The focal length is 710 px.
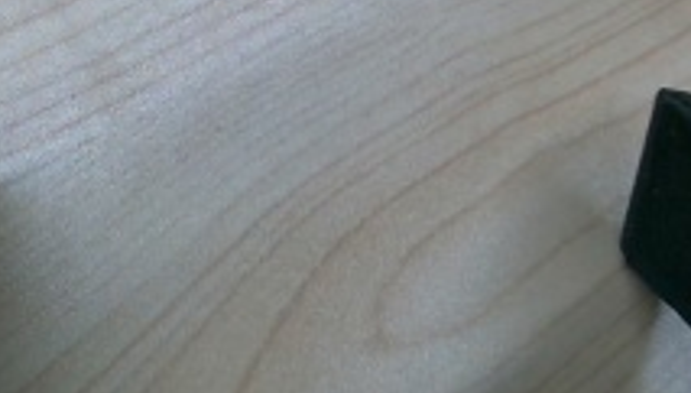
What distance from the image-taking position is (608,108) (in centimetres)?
11.3

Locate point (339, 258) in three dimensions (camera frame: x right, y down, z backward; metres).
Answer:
(-0.001, 0.008, -0.100)

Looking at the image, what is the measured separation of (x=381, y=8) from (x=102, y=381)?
0.070 meters

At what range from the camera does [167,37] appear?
4.15 inches

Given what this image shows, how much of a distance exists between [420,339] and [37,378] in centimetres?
5.1

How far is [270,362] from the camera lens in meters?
0.094

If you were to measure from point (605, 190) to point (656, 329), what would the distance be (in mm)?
20

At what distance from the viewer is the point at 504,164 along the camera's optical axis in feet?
0.354

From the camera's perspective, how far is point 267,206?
100mm

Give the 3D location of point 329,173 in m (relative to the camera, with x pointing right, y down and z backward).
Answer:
(-0.003, -0.003, -0.103)

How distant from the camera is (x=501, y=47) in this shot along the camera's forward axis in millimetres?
114

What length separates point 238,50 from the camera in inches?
4.20

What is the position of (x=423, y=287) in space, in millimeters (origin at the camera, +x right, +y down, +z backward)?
(10, 12, -100)

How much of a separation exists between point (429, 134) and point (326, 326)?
0.106 ft

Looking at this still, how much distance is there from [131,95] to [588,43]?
72 millimetres

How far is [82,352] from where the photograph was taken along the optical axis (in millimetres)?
90

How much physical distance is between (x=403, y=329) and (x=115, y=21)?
0.063m

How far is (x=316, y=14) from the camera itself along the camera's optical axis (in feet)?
0.363
